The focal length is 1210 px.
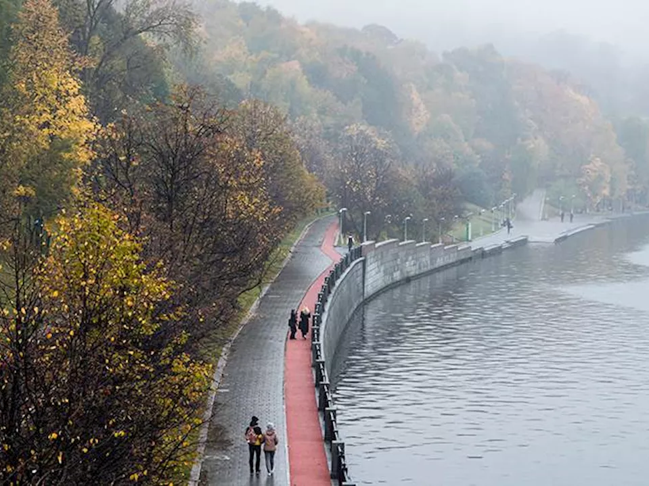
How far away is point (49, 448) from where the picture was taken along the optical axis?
72.1 ft

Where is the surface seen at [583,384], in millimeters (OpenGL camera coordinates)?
(13116, -7194, -60646)

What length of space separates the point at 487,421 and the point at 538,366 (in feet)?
46.0

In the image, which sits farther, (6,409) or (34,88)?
(34,88)

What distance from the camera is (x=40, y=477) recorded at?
67.2ft

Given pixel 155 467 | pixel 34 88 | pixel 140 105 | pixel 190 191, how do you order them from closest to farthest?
pixel 155 467 → pixel 190 191 → pixel 34 88 → pixel 140 105

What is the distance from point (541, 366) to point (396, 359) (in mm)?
7882

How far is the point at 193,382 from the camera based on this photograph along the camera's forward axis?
27.0m

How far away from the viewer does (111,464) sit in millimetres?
23345

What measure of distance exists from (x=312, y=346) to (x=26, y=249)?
23516 millimetres

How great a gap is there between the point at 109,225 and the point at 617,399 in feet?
118

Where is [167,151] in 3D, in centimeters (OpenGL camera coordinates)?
(-685, 402, -5287)

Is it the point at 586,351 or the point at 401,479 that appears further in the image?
the point at 586,351

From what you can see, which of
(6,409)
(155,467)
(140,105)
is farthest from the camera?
(140,105)

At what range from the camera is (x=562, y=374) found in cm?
6304

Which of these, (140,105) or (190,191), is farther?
(140,105)

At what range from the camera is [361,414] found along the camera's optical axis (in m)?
52.1

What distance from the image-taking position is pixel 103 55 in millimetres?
75474

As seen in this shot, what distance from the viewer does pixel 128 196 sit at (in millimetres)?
47863

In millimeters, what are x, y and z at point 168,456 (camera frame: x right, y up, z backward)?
(-3100, -4243, -24032)

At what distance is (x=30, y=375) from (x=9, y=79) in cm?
3774

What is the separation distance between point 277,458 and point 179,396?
9143mm

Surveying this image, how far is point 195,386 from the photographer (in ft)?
89.1
